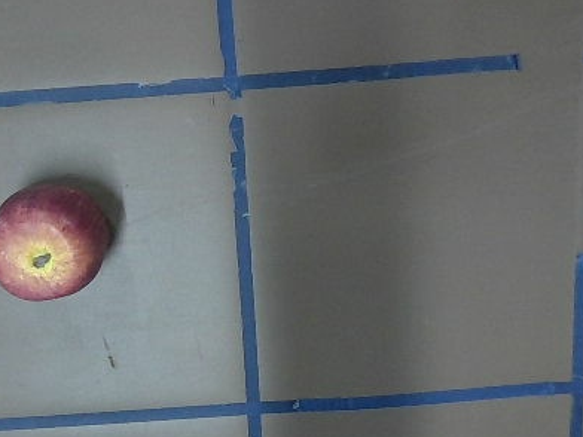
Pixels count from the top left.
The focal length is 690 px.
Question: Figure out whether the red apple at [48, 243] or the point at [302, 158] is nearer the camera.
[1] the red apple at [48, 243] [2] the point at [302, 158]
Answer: 1

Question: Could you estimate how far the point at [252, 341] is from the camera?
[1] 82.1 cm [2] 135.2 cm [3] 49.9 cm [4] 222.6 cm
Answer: 3

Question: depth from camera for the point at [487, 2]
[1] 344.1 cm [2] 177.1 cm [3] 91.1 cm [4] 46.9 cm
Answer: 4

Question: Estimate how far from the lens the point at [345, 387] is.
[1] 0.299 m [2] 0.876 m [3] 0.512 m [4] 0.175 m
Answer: 3

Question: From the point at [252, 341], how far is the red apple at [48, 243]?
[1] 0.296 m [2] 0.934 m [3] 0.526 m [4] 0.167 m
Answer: 4

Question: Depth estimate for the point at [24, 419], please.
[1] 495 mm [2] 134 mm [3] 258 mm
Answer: 1

